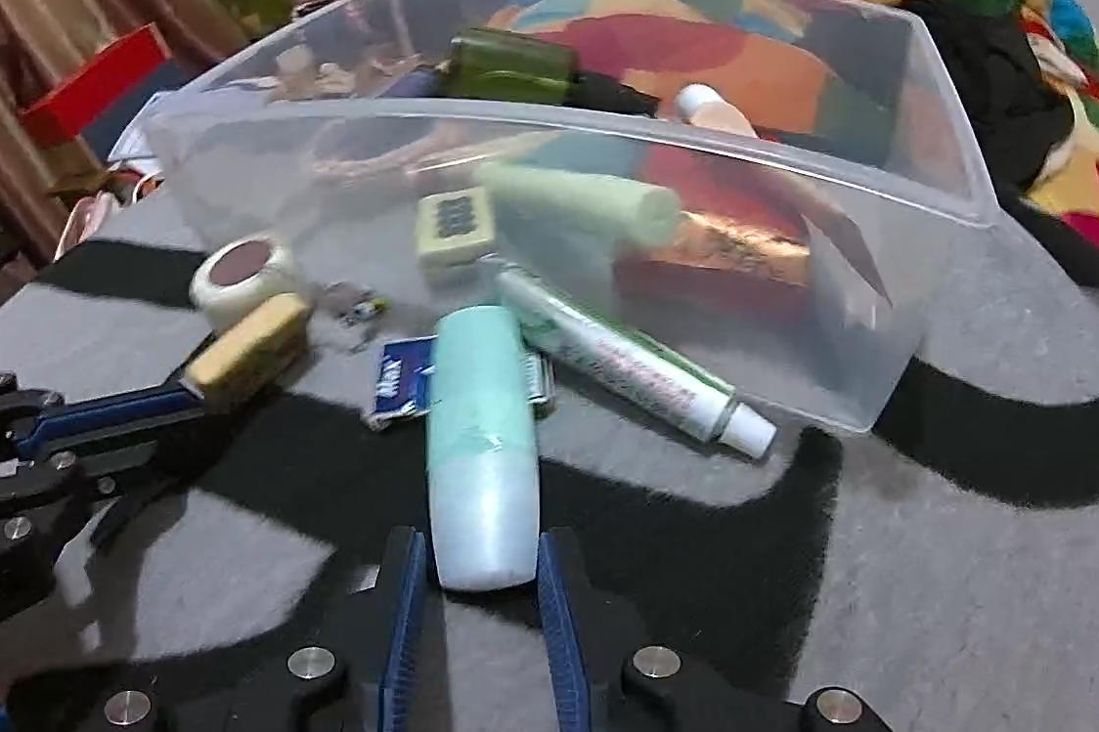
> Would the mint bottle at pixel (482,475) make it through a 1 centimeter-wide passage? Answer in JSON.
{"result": false}
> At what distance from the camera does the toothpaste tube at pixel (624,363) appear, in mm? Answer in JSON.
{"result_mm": 141}
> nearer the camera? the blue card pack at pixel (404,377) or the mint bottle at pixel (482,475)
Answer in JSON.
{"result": "mint bottle"}
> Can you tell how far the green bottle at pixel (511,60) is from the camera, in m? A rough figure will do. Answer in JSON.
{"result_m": 0.23}
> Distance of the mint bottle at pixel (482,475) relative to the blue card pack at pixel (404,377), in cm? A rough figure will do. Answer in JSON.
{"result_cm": 5}
